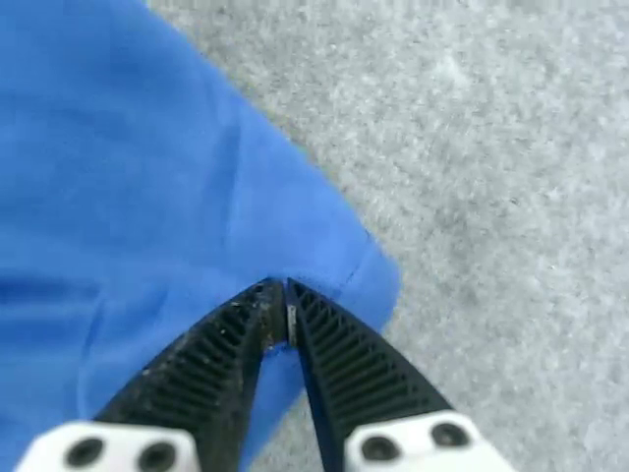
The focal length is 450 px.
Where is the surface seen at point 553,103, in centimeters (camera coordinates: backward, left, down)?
(-18.3, -10.0, -5.2)

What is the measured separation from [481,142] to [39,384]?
168 mm

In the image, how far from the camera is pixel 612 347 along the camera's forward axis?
21.1 centimetres

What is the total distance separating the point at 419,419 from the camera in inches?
3.12

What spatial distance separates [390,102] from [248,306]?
90 millimetres

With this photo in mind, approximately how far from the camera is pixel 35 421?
4.82 inches

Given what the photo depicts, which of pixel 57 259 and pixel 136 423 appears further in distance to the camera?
pixel 57 259

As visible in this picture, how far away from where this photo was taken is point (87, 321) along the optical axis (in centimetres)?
12.6

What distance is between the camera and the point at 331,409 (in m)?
0.086

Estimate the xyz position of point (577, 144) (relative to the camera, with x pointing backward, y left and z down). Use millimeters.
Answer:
(-189, -113, -37)

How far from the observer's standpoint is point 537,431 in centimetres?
20.1

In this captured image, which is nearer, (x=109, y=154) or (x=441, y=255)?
(x=109, y=154)

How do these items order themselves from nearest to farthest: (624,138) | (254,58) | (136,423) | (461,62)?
(136,423)
(254,58)
(461,62)
(624,138)

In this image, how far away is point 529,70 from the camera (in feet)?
0.583

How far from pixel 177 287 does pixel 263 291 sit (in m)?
0.027

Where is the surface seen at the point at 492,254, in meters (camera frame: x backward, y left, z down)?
(-0.181, -0.074, 0.010)

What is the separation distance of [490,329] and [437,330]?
0.026 meters

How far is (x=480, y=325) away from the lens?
18.3 cm

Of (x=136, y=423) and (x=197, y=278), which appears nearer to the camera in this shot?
(x=136, y=423)

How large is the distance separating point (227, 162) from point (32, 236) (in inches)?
2.20

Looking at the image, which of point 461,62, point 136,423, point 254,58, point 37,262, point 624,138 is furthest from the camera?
point 624,138

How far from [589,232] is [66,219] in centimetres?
20.4

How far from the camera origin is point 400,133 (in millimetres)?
162
